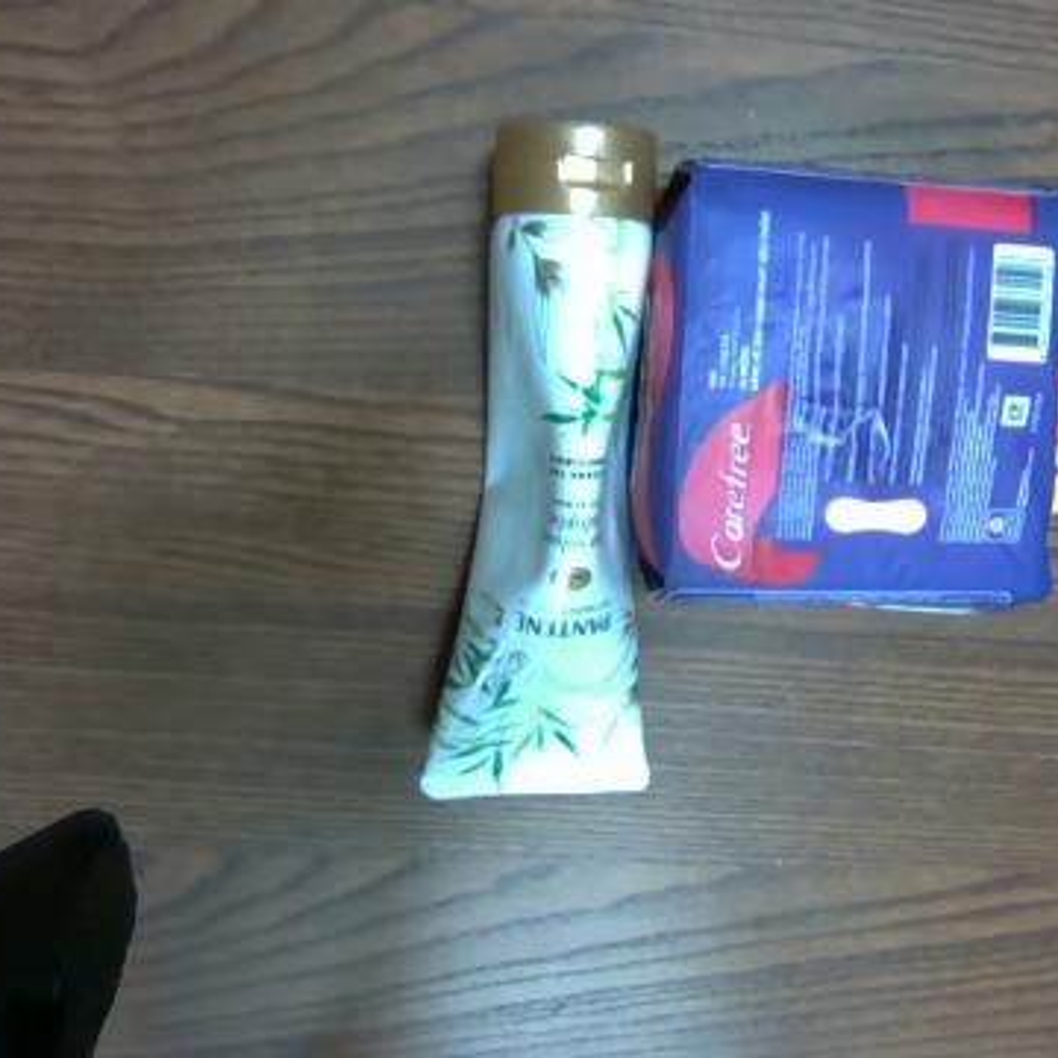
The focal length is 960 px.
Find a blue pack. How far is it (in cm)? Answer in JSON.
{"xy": [841, 474], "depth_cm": 27.2}
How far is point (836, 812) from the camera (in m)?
0.348
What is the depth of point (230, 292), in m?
0.302
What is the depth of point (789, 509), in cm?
27.3
